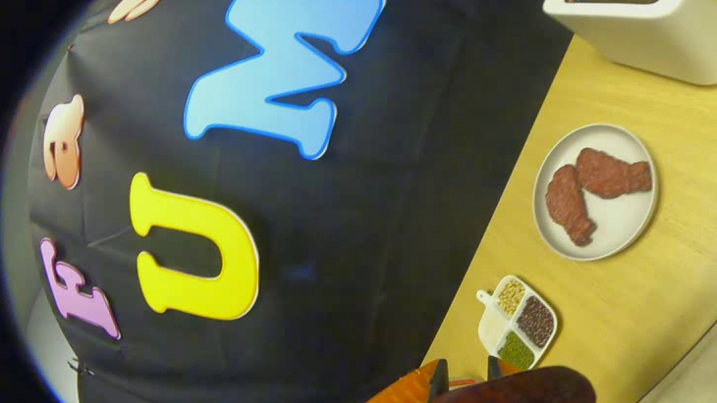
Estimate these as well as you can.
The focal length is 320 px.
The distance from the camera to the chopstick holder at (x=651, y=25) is 145 mm.
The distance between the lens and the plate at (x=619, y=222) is 286 mm.
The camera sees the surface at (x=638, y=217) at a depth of 255 mm.
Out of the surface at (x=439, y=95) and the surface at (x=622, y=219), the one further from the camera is the surface at (x=439, y=95).
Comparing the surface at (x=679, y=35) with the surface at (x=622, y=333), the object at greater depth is the surface at (x=622, y=333).
